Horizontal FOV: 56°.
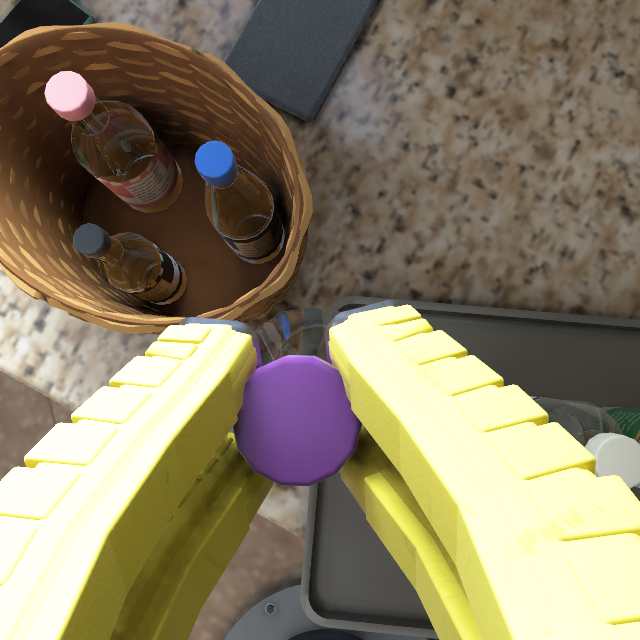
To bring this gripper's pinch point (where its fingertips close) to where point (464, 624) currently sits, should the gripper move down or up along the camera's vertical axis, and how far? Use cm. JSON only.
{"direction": "down", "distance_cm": 3.0}

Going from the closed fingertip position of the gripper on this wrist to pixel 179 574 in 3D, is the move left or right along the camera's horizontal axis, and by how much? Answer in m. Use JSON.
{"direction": "left", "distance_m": 0.021}

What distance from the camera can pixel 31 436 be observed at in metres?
1.458

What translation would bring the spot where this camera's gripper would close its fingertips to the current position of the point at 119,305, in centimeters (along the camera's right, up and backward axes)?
(-15.2, 3.1, -32.8)

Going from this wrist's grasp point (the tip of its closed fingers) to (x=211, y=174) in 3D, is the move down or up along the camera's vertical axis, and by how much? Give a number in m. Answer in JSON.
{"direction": "up", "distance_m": 0.105}

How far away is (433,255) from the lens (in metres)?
0.555

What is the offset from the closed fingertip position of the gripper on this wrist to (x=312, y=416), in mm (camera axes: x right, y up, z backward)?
(3, -1, 17)

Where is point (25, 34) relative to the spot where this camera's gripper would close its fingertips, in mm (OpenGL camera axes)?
(-192, 211, -260)

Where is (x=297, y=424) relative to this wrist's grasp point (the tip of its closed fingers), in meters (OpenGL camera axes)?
(0.000, -0.003, 0.017)

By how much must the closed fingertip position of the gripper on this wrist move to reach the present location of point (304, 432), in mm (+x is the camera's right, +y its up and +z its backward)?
(2, -4, 17)

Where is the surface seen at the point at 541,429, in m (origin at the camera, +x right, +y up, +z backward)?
(0.034, -0.017, -0.092)

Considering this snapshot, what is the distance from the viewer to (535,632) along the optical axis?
65mm

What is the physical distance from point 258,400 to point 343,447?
0.068 ft

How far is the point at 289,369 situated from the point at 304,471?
0.86 inches

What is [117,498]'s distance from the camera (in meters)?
0.089

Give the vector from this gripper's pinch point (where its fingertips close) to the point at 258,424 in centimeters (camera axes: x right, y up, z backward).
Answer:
(-0.8, -0.3, 1.7)

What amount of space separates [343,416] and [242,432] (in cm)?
2.2

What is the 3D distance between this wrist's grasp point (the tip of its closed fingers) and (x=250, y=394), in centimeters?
2.0

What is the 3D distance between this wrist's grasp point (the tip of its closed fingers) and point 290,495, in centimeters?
41.6

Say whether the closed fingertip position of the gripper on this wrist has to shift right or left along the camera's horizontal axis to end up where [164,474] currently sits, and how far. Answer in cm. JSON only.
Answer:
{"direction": "left", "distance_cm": 2.0}
